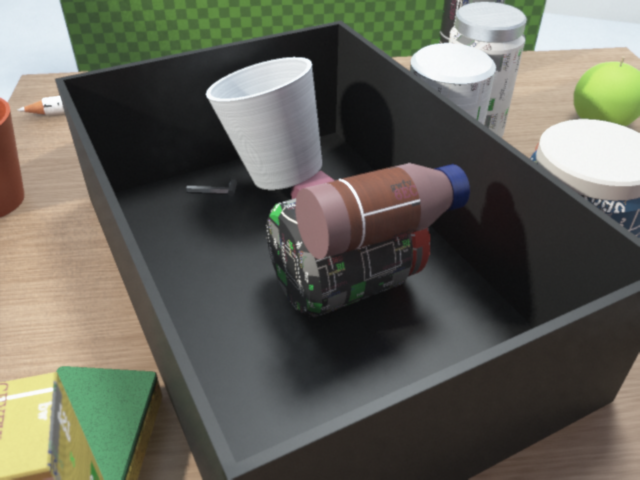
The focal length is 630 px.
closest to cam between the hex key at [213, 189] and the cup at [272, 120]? cup
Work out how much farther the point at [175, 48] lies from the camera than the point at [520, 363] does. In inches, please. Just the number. 29.2
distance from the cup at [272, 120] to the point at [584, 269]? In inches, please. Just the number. 9.9
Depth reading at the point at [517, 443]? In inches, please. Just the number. 14.9
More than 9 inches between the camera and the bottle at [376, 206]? yes
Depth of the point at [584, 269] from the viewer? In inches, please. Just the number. 15.6
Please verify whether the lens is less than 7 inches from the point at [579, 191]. no
